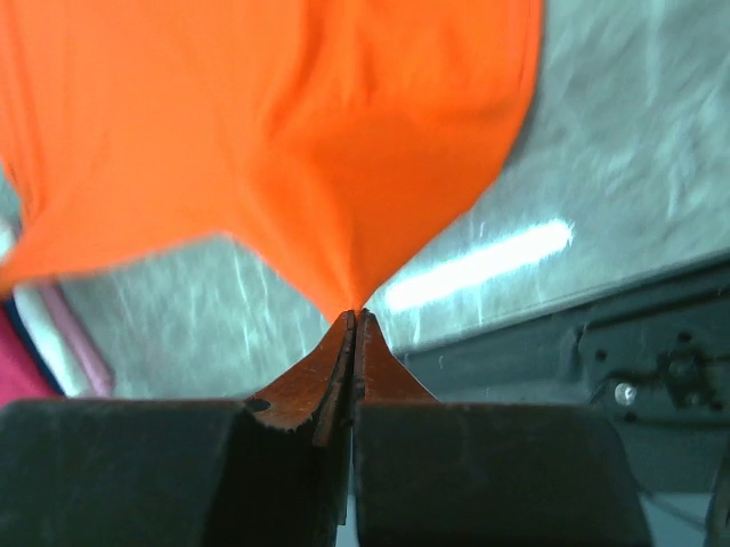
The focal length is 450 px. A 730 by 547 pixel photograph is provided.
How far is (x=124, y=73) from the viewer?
355 millimetres

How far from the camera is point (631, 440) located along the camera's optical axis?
0.254 m

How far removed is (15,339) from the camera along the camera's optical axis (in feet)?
1.777

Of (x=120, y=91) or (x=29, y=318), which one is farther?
(x=29, y=318)

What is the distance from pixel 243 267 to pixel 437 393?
18.5cm

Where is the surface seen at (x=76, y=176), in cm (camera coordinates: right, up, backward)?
(-29.4, 9.4, -43.9)

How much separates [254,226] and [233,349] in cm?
14.2

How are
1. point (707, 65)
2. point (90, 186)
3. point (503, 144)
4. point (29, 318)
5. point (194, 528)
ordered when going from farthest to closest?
point (29, 318), point (90, 186), point (503, 144), point (707, 65), point (194, 528)

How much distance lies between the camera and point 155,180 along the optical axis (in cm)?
38.2

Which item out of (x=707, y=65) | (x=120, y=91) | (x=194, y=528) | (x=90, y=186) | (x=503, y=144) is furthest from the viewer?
(x=90, y=186)

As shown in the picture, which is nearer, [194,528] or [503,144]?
[194,528]

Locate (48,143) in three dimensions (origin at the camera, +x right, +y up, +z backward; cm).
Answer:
(-32.7, 12.9, -44.4)

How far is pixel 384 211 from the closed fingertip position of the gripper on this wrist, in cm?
13.2

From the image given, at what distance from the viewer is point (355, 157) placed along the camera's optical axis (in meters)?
0.271

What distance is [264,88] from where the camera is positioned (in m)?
0.291

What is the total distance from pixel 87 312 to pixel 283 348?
0.308 m

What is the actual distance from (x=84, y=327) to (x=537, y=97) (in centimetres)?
57.4

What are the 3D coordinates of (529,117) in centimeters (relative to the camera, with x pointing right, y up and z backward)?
(7.9, 7.8, -22.7)

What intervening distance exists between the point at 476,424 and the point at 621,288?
0.776 ft

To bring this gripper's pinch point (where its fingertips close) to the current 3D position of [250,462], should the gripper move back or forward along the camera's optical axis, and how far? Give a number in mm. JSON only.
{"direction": "back", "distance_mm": 110}

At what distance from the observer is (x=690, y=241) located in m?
0.212

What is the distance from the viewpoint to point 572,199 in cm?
23.1

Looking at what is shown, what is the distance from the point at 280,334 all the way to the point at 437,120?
0.224 m

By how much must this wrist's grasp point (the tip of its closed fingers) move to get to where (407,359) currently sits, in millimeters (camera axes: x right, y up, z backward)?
(29, -45, -171)

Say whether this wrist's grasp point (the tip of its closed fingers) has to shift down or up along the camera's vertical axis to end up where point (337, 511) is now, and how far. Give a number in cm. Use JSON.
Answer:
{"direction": "down", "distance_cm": 2.3}

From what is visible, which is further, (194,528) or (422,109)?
(422,109)

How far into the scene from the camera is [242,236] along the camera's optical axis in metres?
0.353
